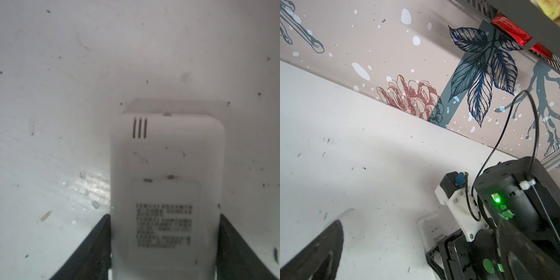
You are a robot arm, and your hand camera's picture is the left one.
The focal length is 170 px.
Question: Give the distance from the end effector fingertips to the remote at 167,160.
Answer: 4.1 centimeters in a straight line.

